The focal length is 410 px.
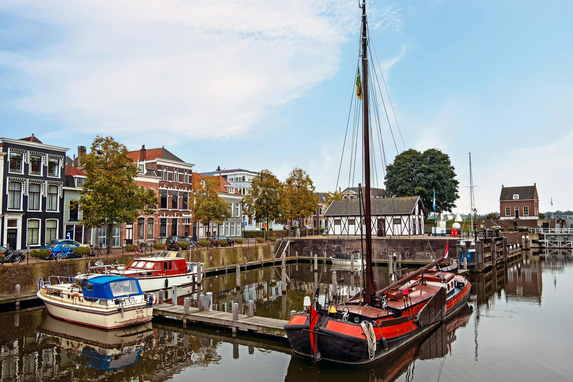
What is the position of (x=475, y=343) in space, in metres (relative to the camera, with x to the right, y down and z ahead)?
(8.68, 7.01, 18.59)

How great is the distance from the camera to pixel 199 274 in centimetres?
3220

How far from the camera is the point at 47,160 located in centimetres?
3806

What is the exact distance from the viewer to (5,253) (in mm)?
27019

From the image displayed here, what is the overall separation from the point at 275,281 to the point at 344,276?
841cm

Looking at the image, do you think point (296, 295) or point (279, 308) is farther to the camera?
point (296, 295)

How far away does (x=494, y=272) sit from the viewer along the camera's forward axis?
1686 inches

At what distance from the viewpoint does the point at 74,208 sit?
38.3 meters

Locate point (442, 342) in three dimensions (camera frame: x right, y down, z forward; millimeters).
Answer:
(7274, 7088, 18920)

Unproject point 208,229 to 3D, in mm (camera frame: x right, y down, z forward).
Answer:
(-10388, 5177, 54549)

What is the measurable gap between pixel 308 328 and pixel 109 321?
34.3ft

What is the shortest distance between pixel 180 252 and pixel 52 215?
12628mm

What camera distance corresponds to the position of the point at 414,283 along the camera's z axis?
24.3 m

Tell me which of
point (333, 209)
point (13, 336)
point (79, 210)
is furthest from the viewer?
point (333, 209)

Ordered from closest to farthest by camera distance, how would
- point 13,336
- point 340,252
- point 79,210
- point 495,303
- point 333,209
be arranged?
point 13,336
point 495,303
point 79,210
point 340,252
point 333,209

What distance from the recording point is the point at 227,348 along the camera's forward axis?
1748 centimetres

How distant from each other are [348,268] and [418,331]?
27.0m

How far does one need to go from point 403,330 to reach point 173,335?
34.7ft

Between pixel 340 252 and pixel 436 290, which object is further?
pixel 340 252

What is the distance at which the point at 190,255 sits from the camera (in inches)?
1482

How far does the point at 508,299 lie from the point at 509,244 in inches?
1419

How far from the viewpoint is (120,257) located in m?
33.3

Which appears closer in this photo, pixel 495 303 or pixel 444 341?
pixel 444 341
